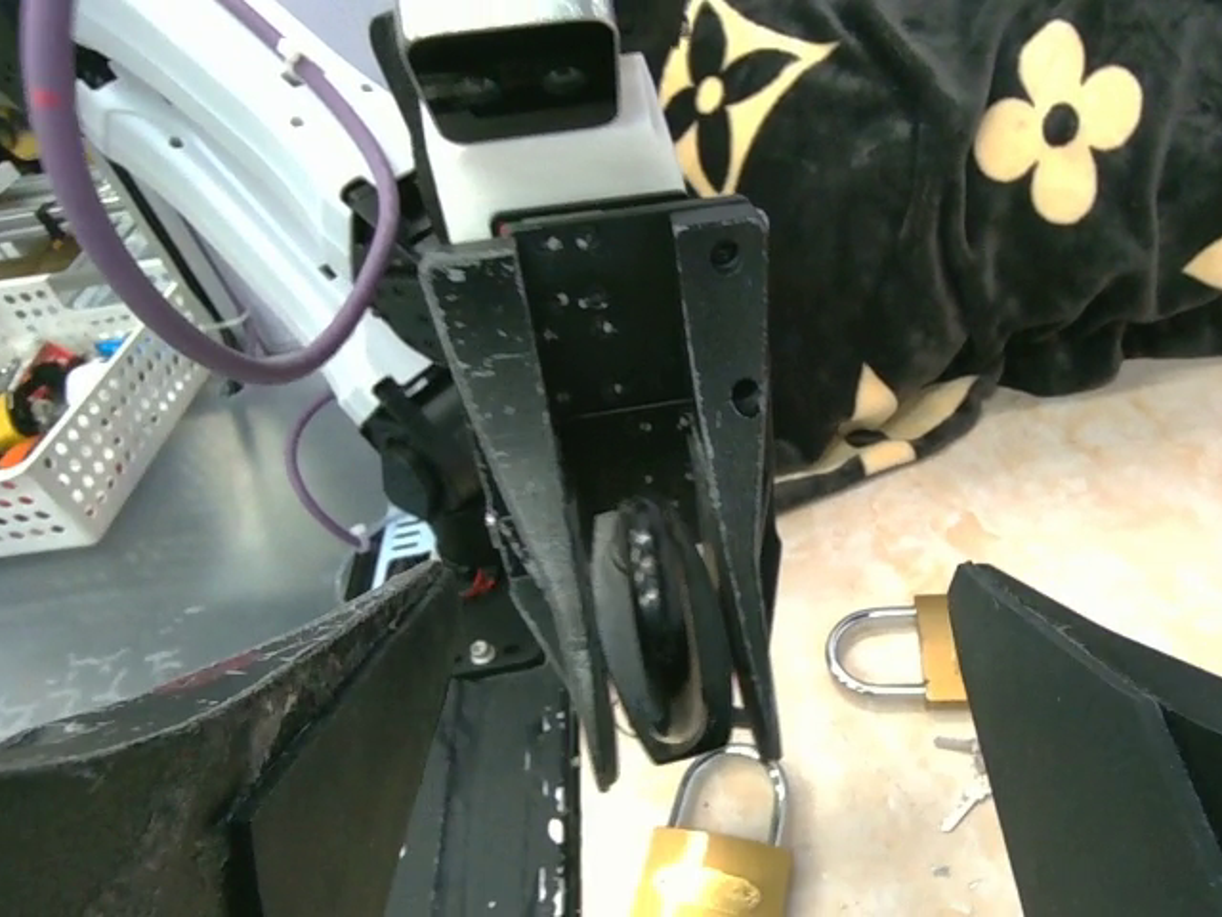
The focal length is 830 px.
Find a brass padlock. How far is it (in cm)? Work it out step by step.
Position in the image: (713, 874)
Endpoints: (655, 831), (783, 831)
Size in pixels = 783 - 655 = 128 px
Actual size: about 6.0 cm
Depth = focal length * actual size / size in pixels = 830 * 6.0 / 128 = 38.9 cm
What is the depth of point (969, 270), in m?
0.50
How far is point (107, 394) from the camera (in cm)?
61.7
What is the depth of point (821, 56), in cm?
50.5
